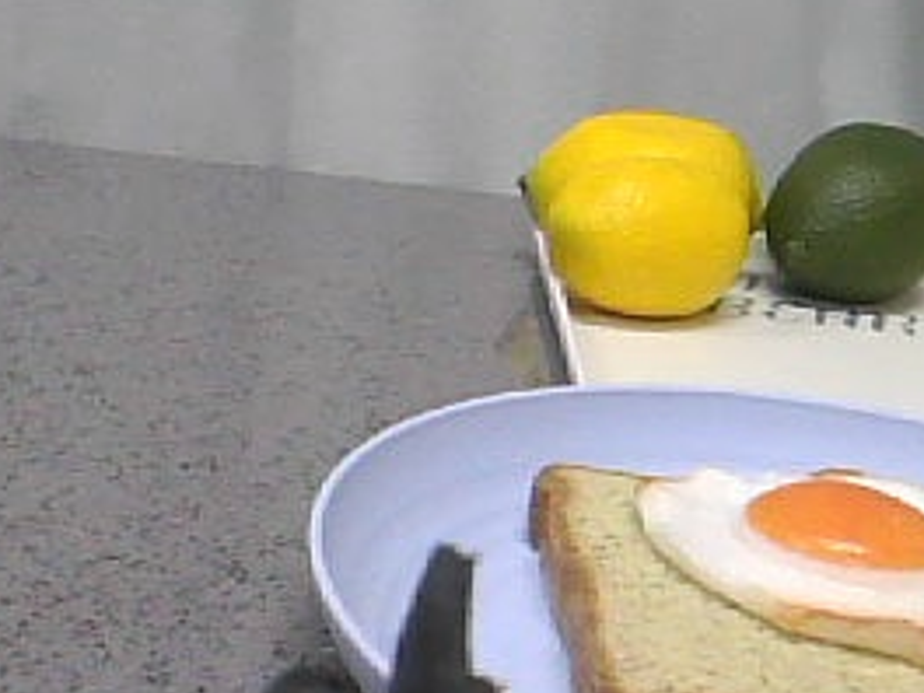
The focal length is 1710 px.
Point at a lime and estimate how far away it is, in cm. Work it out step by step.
Position in the image: (862, 211)
Endpoints: (862, 124), (862, 302)
Size in the image = 302 − 124 = 178 px
True size ≈ 6.7 cm
Distance from the camera = focal length × true size / size in the image = 1710 × 6.7 / 178 = 64.4 cm
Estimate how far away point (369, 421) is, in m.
0.482
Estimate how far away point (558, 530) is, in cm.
36.8
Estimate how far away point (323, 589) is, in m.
0.303
